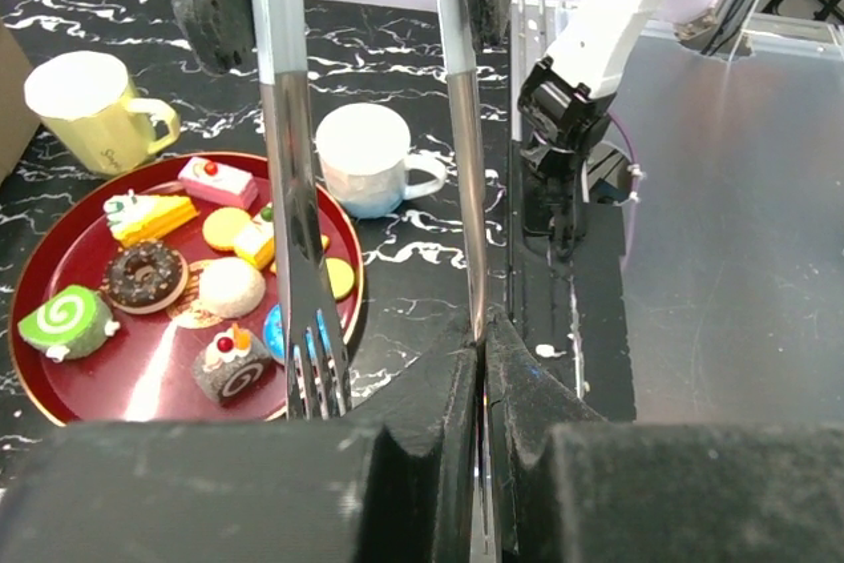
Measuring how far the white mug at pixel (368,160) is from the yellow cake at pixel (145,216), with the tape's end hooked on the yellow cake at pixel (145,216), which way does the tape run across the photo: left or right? right
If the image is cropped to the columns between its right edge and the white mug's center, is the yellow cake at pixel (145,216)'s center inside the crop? no
